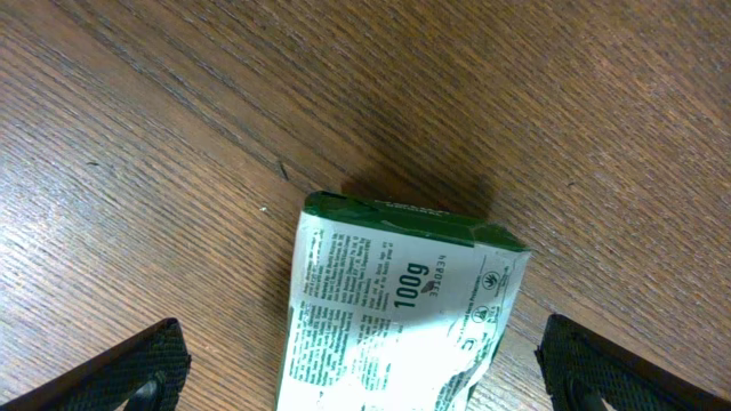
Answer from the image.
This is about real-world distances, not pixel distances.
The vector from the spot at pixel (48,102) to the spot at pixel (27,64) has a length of 11 mm.
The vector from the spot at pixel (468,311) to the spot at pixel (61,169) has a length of 121 mm.
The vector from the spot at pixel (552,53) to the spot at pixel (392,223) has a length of 70 mm.
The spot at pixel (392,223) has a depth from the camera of 85 mm.
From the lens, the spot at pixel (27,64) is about 102 mm away.
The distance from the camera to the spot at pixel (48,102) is 104 mm.
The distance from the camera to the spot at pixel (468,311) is 86 mm.
